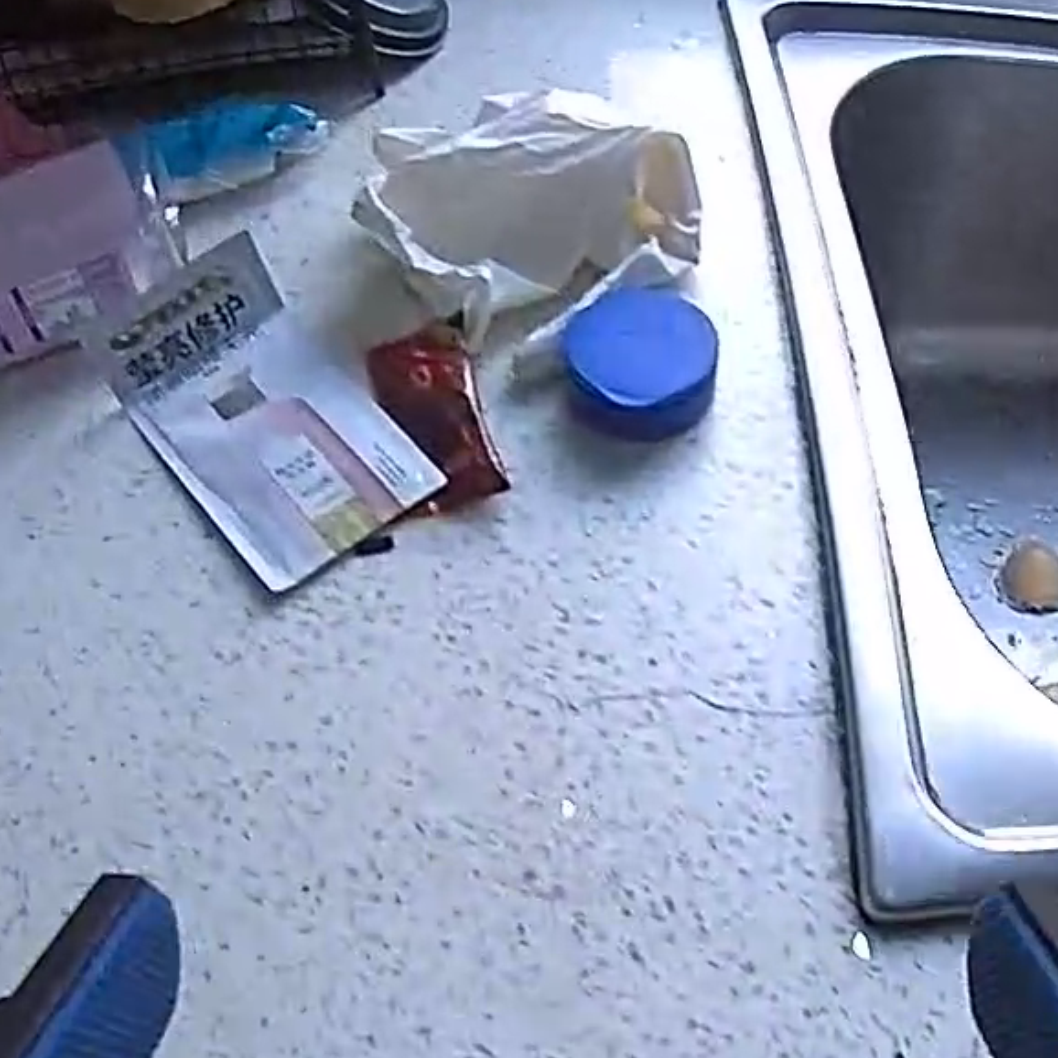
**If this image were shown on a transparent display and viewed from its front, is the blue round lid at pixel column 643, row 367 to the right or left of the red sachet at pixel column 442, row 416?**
right

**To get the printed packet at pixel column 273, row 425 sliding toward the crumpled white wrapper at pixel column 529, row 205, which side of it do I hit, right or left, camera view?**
left

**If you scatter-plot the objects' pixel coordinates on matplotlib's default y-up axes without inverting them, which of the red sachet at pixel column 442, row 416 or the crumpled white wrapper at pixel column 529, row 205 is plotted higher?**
the red sachet

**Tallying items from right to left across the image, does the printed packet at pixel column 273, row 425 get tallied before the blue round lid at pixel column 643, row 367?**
no

